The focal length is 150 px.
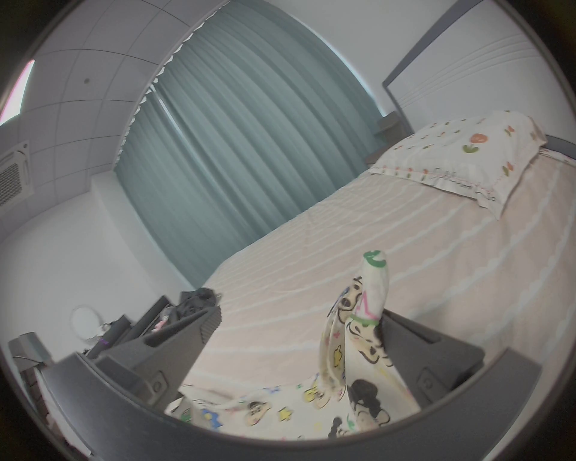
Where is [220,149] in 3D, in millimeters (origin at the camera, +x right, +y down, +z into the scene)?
(-667, -813, 1359)

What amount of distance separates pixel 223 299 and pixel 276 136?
130.4cm

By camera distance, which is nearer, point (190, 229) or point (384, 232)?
point (384, 232)

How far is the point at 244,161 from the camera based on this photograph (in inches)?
54.32

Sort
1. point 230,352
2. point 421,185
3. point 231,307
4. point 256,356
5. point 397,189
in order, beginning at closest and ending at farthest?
point 256,356 → point 230,352 → point 421,185 → point 397,189 → point 231,307

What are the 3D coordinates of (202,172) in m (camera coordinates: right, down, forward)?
(-0.931, -0.635, 1.494)

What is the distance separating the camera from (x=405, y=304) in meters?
0.181

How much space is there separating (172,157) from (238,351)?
206.6cm

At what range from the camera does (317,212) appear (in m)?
0.905

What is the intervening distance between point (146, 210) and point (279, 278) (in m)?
2.640

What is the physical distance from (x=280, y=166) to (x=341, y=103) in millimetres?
780

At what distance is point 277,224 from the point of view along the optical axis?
62.41 inches

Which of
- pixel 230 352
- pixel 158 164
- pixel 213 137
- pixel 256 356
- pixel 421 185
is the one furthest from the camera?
pixel 158 164

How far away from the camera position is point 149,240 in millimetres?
2038

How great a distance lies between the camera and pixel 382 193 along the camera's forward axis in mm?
520

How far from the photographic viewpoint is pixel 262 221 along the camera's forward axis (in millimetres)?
1605

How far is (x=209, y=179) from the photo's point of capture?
1507 millimetres

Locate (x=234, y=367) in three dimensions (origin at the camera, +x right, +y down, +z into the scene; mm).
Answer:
(-117, 300, 261)

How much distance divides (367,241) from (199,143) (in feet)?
5.819

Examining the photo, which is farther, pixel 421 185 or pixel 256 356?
pixel 421 185

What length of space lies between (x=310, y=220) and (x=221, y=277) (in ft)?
2.467

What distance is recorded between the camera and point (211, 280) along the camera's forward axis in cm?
119.4

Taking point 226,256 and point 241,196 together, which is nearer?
point 241,196
